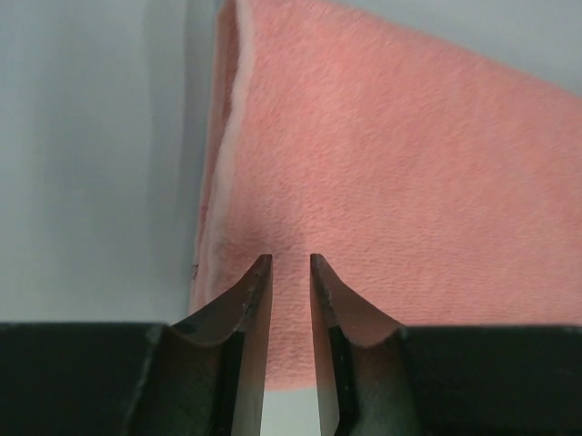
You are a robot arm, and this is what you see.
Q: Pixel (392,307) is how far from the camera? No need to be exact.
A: 19 cm.
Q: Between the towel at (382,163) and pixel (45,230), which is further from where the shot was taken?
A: The towel at (382,163).
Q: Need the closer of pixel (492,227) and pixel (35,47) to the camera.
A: Pixel (35,47).
